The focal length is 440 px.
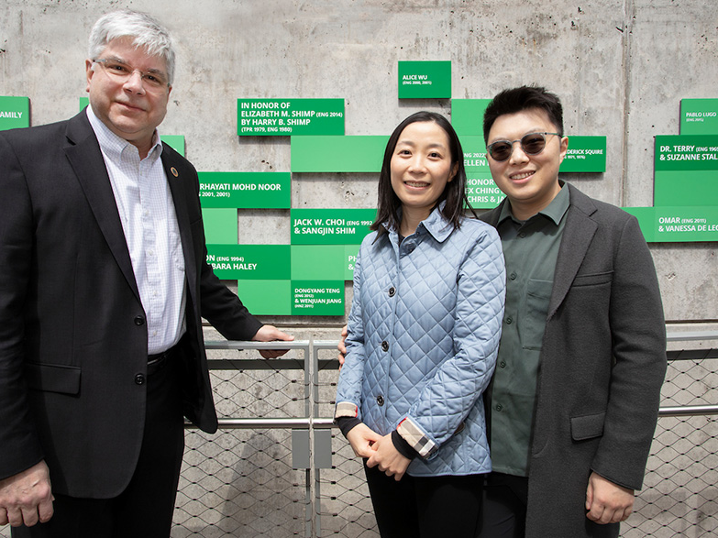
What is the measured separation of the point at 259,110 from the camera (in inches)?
117

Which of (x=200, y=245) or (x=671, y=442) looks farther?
(x=671, y=442)

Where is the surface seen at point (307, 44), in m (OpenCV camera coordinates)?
(-0.35, -1.51, 2.97)

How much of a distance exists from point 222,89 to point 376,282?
229cm

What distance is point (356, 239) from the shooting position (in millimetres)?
3073

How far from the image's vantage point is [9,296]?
1055mm

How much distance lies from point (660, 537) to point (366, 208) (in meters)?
3.11

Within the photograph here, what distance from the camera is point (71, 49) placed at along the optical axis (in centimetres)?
291

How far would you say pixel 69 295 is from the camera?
1.14m

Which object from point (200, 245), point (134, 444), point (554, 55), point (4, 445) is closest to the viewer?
point (4, 445)

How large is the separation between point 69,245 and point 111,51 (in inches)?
21.5

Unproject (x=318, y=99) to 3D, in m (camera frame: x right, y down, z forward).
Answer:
(-0.27, -1.14, 2.98)

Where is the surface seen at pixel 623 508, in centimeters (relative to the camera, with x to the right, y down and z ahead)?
(71, 64, 122)

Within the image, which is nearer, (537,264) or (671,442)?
(537,264)

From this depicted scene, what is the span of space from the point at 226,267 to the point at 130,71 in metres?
1.92

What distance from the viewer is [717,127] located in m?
3.11

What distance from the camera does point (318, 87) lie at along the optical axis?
299 centimetres

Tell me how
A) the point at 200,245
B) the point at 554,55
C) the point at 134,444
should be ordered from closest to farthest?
the point at 134,444
the point at 200,245
the point at 554,55

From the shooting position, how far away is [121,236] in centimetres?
119

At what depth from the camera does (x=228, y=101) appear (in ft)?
9.81

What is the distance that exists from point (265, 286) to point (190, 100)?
1368 millimetres

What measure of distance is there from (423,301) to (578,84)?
8.68 ft

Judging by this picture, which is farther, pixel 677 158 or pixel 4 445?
pixel 677 158
